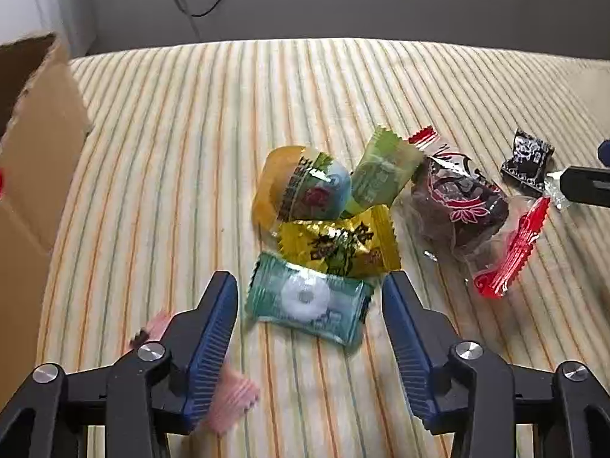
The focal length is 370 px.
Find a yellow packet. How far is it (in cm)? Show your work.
Position in the image: (334, 245)
Opposite edges: (284, 259), (395, 237)
Apparent span = sqrt((395 - 284)^2 + (259 - 237)^2) = 113 px
True span: about 4.5 cm
Depth = focal length * true span / apparent span = 370 * 4.5 / 113 = 14.7 cm
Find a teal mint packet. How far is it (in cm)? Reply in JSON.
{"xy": [308, 306], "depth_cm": 13.1}
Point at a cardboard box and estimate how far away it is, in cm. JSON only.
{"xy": [3, 219], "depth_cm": 9.7}
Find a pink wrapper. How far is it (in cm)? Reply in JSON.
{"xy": [230, 399], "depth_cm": 11.0}
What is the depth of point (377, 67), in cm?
24.6
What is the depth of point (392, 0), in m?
0.565
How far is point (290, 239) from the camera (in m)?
0.146
